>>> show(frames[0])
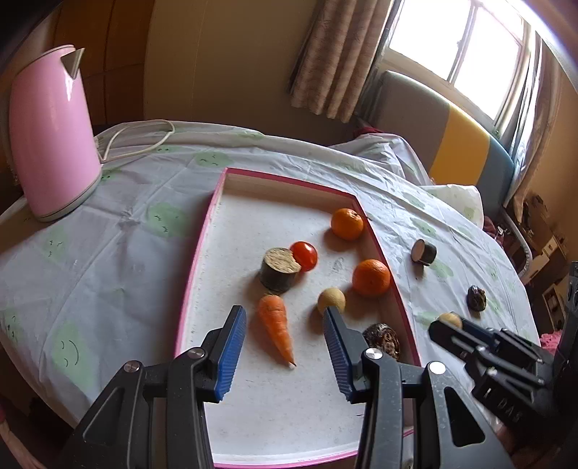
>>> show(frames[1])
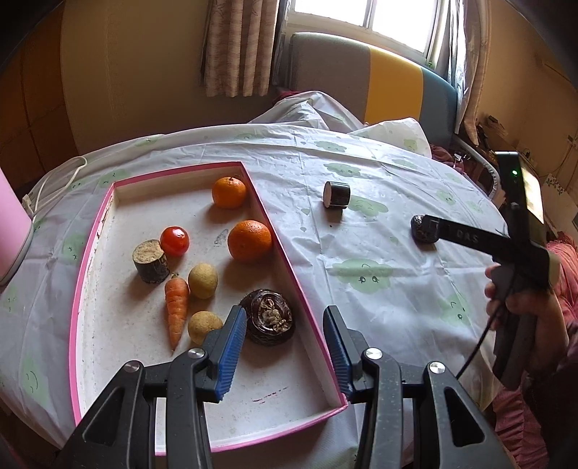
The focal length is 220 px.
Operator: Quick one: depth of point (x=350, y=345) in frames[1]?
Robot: 82 millimetres
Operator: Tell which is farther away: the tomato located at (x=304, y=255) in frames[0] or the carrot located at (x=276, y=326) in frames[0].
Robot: the tomato
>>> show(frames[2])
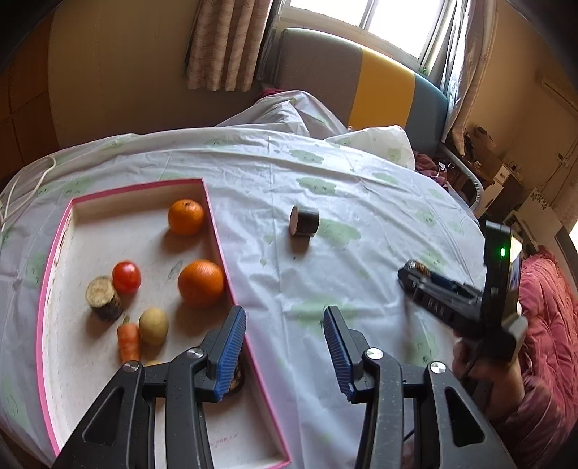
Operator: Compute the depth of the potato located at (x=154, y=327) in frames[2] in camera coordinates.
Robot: 140 millimetres
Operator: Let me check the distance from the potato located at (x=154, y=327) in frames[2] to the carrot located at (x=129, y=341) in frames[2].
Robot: 26 millimetres
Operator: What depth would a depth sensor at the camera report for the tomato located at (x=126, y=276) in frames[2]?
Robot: 156 millimetres
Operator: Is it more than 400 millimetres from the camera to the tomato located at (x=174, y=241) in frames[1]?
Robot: no
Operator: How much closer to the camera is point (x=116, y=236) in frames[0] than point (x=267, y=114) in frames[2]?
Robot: 410 millimetres
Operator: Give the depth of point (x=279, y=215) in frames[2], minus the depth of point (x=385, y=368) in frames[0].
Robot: 215 millimetres
